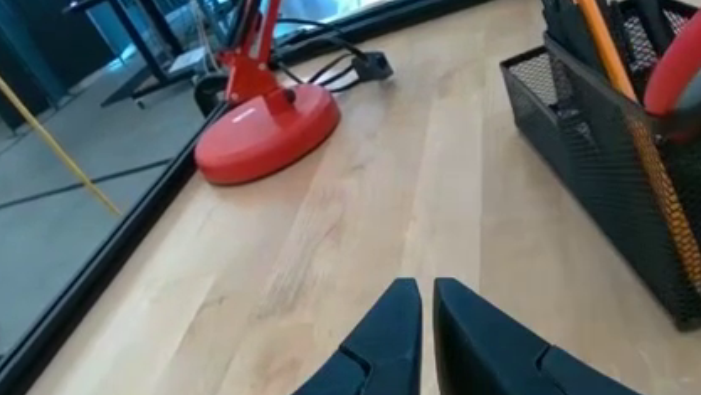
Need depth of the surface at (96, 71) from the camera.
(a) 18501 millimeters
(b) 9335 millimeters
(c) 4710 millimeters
(c)

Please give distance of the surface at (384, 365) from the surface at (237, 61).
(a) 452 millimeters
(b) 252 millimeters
(a)

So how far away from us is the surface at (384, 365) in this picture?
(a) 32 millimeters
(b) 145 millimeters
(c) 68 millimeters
(c)

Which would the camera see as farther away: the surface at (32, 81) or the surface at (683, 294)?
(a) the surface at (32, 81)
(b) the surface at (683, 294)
(a)

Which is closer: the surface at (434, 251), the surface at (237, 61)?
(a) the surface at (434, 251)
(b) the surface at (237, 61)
(a)

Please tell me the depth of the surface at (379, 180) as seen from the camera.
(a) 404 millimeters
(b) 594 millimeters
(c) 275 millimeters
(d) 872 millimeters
(a)

